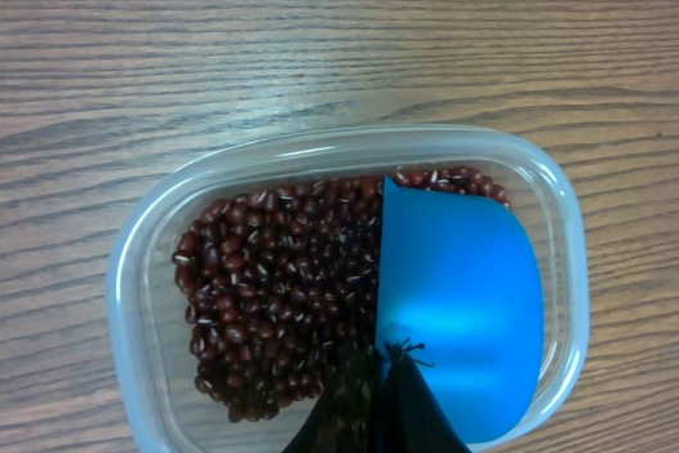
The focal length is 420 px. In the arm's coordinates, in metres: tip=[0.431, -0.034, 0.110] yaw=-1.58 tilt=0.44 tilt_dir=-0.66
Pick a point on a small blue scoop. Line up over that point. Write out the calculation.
Small blue scoop: at (461, 293)
Going straight down, the gripper lands at: (340, 296)
Error right in the image ≈ 0.022 m
Error up in the image ≈ 0.015 m
Image right, in the arm's axes = (cos(yaw), sin(yaw)) = (cos(-1.58), sin(-1.58)) = (-0.009, -1.000)
Image up, in the arm's axes = (-sin(yaw), cos(yaw)) = (1.000, -0.009)
Move = error right × image right + error up × image up = 0.022 × (-0.009, -1.000) + 0.015 × (1.000, -0.009) = (0.015, -0.022) m
Target = tip + move = (0.431, -0.034) + (0.015, -0.022) = (0.446, -0.056) m
Length of the move = √(0.015² + (-0.022)²) = 0.027 m
Lined up already (within 0.02 m)? 0.027 ≥ 0.02, so no
